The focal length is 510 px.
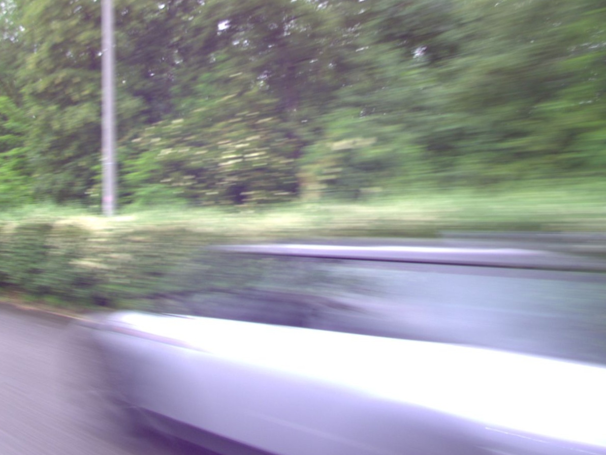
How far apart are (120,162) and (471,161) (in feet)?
36.4

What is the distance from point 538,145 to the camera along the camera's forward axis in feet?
34.7

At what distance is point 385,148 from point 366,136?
92 centimetres

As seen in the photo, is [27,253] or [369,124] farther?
[369,124]

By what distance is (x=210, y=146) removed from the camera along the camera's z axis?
18.3 m

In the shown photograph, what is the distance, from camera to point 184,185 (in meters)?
15.0

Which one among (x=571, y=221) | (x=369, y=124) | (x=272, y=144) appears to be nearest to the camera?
(x=571, y=221)

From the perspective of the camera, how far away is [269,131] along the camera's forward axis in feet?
49.2

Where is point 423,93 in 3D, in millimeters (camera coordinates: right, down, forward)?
(2641, -2916, 11731)

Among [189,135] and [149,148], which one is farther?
[149,148]

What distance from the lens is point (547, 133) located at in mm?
10489

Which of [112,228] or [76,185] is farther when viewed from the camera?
[76,185]

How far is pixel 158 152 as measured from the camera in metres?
16.1

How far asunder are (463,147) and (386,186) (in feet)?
5.96

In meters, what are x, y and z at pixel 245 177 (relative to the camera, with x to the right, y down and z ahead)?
(-1.63, -1.38, 14.18)

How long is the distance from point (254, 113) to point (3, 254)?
826 centimetres

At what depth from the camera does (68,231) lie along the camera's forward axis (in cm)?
774

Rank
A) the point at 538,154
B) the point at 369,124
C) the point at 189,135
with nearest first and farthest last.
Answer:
the point at 538,154, the point at 369,124, the point at 189,135

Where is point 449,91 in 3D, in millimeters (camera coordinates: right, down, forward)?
(2884, -2666, 10615)

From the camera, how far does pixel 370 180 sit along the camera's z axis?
1158cm

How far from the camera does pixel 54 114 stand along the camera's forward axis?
56.0 feet

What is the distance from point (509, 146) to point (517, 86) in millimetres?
1363

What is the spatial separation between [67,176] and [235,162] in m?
7.40
